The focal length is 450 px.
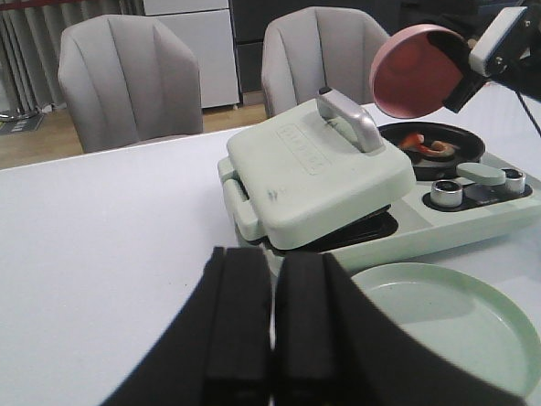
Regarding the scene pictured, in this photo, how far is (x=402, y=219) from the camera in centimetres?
49.1

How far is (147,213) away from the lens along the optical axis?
671mm

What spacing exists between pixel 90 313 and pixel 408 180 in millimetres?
362

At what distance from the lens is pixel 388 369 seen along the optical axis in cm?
6.5

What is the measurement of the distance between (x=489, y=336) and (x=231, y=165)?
0.348 meters

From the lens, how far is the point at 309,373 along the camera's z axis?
7.4 centimetres

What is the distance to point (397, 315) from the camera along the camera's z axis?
0.443m

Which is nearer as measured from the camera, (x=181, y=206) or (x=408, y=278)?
(x=408, y=278)

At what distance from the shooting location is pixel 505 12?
446 millimetres

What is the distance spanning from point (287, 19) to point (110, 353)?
47.53 inches

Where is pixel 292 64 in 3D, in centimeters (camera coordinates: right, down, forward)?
(7.1, -43.9, 139.8)

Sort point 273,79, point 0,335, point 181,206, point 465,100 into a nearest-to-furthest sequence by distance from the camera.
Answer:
point 0,335 < point 465,100 < point 181,206 < point 273,79

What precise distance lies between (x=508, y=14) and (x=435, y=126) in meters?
0.244

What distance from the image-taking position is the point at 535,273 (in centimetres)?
48.8

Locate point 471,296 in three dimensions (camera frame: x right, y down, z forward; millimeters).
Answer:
(200, 93, 452)

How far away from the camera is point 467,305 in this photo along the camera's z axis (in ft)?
1.468

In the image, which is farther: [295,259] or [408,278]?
[408,278]

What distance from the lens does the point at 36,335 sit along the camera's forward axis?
47.1cm

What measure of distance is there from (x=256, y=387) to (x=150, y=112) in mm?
1766

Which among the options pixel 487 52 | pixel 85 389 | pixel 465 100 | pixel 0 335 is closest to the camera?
pixel 85 389

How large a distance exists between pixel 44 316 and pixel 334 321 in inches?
19.25

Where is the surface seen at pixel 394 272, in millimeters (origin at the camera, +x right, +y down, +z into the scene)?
(132, 73, 480)

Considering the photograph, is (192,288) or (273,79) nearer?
(192,288)
